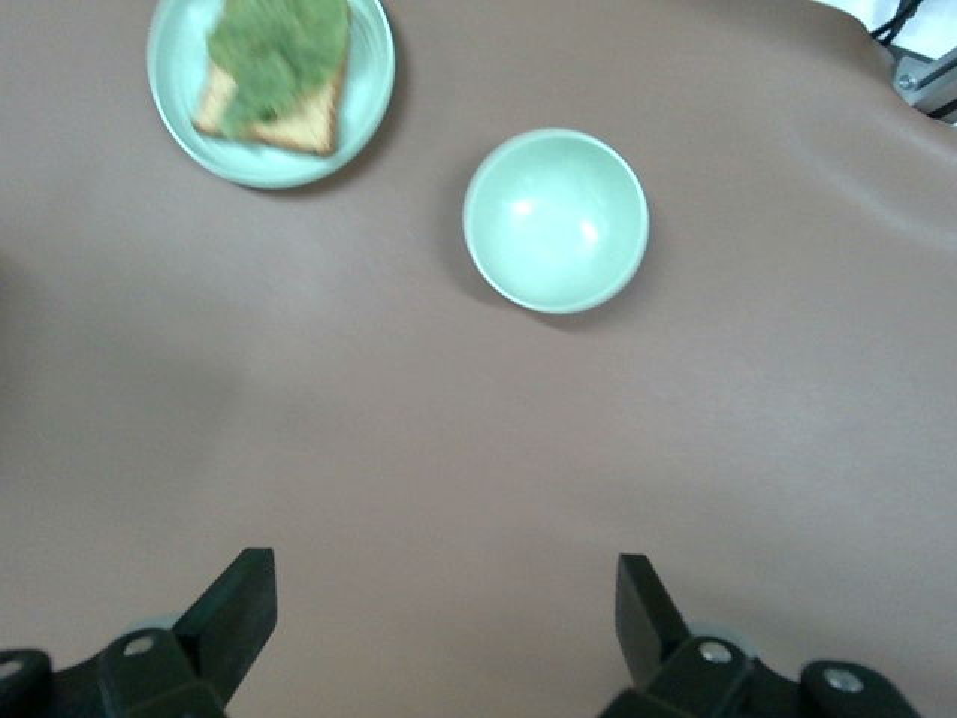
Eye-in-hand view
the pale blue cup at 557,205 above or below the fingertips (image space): above
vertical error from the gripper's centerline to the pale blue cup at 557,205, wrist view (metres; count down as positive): -0.16
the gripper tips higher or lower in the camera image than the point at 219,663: higher
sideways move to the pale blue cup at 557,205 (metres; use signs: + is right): 0.07
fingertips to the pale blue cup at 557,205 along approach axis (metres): 0.32
